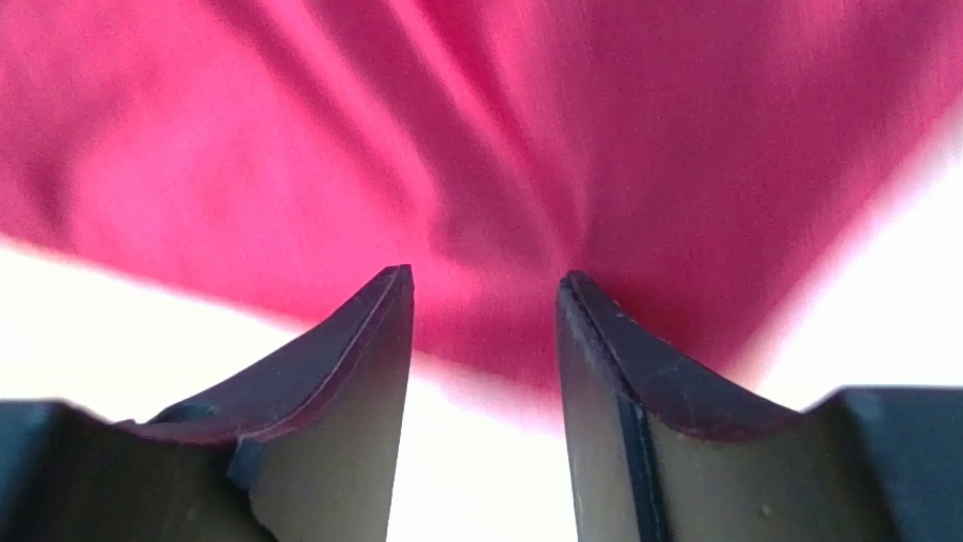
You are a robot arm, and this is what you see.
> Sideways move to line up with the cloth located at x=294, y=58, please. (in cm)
Should be 4.2 cm to the left.
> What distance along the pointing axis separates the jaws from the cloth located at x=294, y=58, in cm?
3.9 cm along the approach axis.
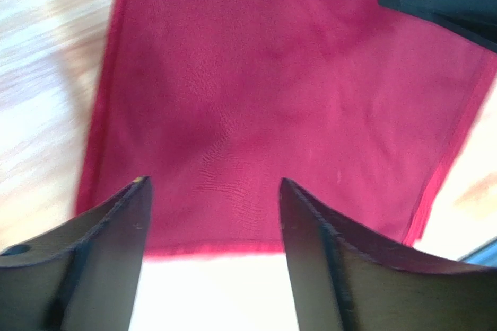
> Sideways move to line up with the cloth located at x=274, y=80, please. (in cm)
Should be 3.0 cm to the right.
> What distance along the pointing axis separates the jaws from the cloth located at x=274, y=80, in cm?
6.1 cm along the approach axis.
